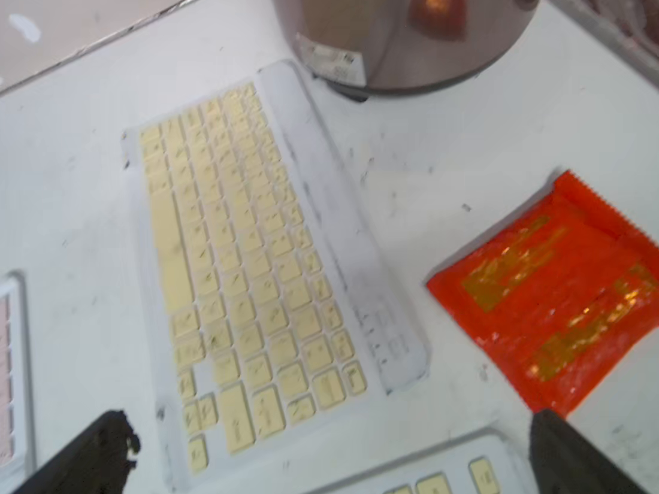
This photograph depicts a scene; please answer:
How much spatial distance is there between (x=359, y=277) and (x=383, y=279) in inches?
0.58

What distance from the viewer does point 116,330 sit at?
10.43 inches

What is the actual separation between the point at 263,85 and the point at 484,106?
0.172 meters

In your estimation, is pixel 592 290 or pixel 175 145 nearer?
pixel 592 290

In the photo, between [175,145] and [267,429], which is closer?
[267,429]

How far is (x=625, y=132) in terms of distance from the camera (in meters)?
0.255

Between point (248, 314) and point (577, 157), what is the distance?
0.225 m

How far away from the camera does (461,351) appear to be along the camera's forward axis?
22.4 cm

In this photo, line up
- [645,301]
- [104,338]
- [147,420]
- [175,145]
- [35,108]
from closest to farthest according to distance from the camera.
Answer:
[645,301], [147,420], [104,338], [175,145], [35,108]

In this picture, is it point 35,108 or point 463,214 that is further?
point 35,108

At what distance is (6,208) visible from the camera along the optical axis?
320mm

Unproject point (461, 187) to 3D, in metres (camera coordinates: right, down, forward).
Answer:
(0.086, -0.037, 0.260)

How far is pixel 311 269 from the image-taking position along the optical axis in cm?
25.2

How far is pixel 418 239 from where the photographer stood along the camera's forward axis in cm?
25.1

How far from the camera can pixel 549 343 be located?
210 millimetres

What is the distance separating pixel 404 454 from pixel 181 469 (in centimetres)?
11.8

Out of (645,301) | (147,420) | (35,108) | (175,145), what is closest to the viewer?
(645,301)

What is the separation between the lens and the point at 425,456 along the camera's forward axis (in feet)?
0.683

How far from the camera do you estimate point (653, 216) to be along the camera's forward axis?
0.233 meters

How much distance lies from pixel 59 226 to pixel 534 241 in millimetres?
327

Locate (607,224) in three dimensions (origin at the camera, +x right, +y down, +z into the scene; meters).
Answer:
(0.152, -0.013, 0.222)

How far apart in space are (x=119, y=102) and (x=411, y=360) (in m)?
0.315

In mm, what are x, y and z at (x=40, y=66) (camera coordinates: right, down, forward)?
(-305, -178, 407)
